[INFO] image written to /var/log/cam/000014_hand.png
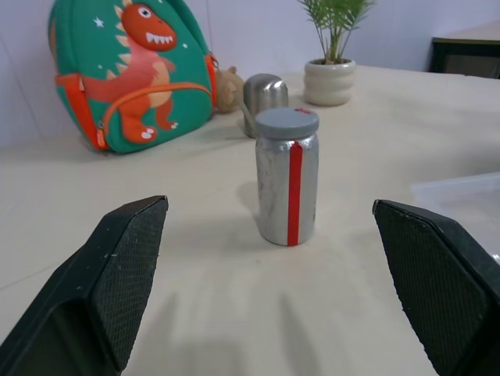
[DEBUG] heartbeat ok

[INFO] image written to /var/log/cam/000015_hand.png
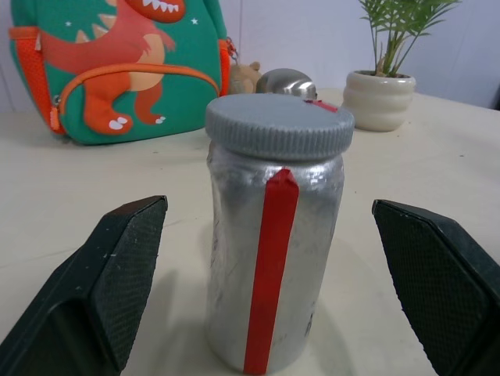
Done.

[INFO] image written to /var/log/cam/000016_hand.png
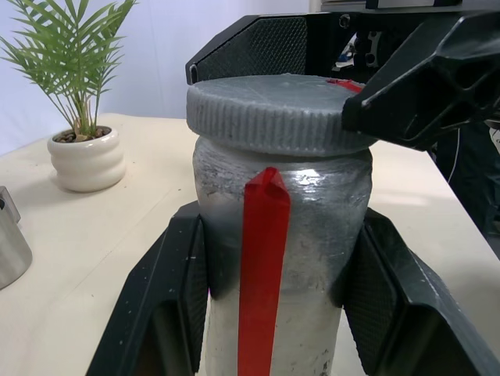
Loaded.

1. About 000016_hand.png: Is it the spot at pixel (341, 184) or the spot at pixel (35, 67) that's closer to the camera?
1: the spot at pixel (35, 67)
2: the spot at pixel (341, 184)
2: the spot at pixel (341, 184)
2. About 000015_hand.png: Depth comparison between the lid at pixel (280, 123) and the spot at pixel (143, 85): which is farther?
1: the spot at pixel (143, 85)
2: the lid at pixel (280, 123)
1: the spot at pixel (143, 85)
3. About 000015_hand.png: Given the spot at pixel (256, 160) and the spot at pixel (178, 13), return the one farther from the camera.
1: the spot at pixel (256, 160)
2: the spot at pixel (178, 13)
2: the spot at pixel (178, 13)
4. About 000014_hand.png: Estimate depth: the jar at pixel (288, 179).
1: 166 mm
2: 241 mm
2: 241 mm
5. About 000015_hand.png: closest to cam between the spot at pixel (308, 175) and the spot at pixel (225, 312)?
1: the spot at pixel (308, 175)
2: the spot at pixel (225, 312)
1: the spot at pixel (308, 175)
